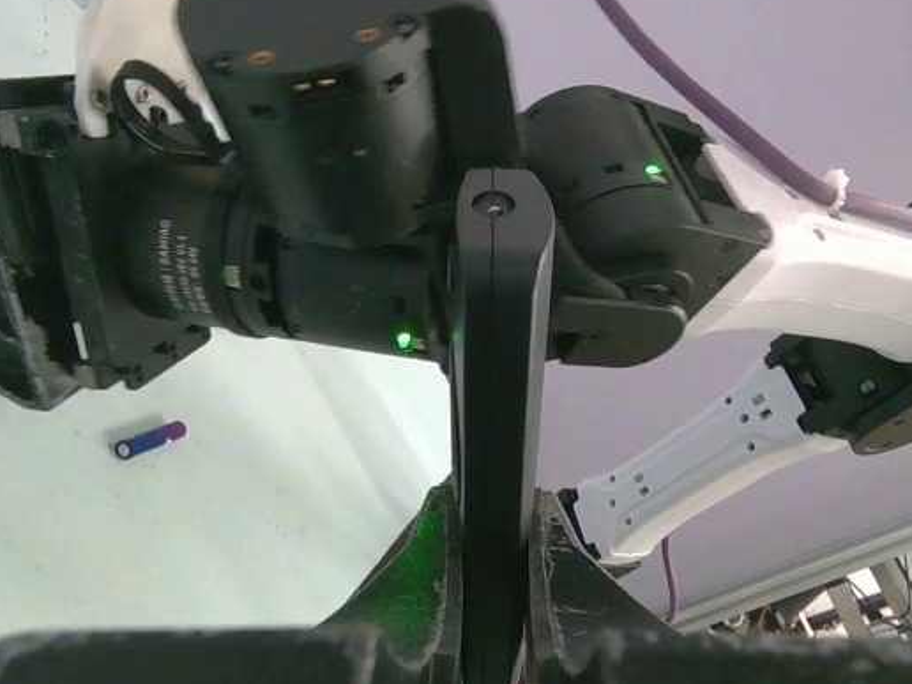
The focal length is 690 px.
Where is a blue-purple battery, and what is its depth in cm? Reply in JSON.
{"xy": [142, 442], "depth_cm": 35.1}
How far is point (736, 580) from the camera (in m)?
0.882
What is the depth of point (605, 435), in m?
0.867
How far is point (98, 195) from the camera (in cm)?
20.3
